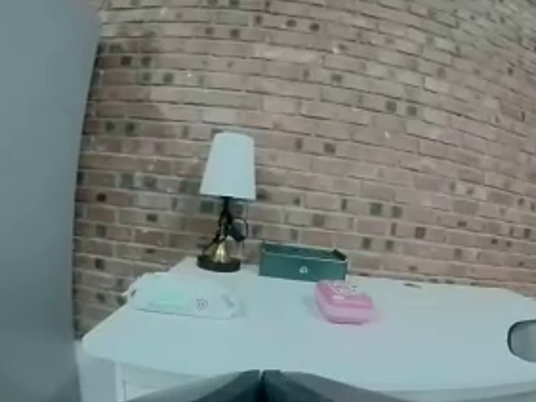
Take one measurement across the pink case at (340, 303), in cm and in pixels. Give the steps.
Real span ≈ 11.1 cm
Opposite edges: (317, 303), (374, 303)
Apparent span = 374 − 317 = 57 px
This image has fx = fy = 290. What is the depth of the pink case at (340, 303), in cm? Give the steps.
Distance from the camera = focal length × real span / apparent span = 290 × 11.1 / 57 = 56.5 cm
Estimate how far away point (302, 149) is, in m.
0.929
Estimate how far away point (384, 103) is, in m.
0.918
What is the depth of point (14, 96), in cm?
51.0
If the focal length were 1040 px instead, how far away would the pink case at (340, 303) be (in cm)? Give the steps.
Distance from the camera = focal length × real span / apparent span = 1040 × 11.1 / 57 = 202.5 cm
